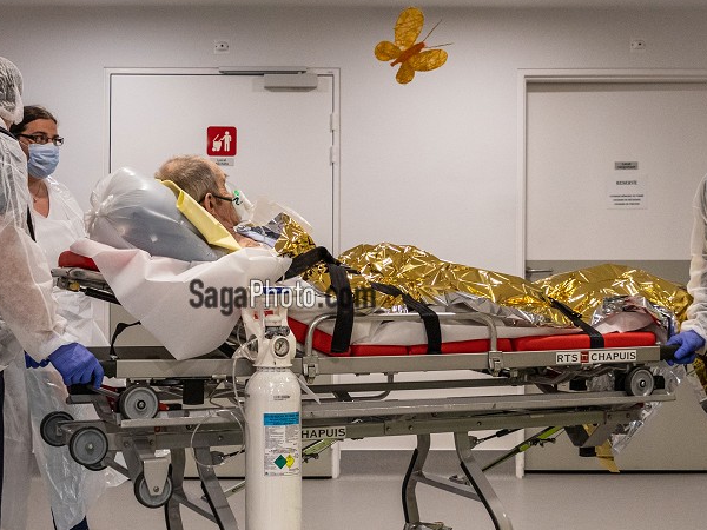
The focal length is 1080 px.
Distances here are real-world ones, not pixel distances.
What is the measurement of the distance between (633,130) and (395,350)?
3538 mm

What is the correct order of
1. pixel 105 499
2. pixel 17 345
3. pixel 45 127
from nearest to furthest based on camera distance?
pixel 17 345, pixel 45 127, pixel 105 499

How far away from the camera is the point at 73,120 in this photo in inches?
213

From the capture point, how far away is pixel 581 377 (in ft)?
9.49

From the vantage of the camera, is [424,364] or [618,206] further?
[618,206]

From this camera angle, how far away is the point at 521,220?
5.60 m

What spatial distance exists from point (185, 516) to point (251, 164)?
74.1 inches

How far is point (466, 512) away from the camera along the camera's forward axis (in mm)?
4657

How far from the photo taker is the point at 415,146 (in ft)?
18.3

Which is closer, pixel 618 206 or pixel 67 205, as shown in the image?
pixel 67 205

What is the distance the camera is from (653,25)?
566 cm

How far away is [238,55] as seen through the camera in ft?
18.0

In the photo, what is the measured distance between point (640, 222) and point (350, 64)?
1695 millimetres

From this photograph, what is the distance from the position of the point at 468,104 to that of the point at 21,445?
3601mm

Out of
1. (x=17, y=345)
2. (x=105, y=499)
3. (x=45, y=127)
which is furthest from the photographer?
(x=105, y=499)

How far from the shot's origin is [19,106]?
8.36ft

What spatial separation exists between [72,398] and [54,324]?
0.77 ft

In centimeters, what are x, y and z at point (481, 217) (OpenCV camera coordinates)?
(65, -24, 561)

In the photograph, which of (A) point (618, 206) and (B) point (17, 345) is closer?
(B) point (17, 345)

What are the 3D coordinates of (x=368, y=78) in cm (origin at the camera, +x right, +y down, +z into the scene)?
(7, -95, 556)

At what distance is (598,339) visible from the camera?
9.03ft

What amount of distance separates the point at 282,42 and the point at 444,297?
10.3 feet

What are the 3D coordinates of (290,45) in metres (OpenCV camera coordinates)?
(-0.32, -1.11, 5.52)
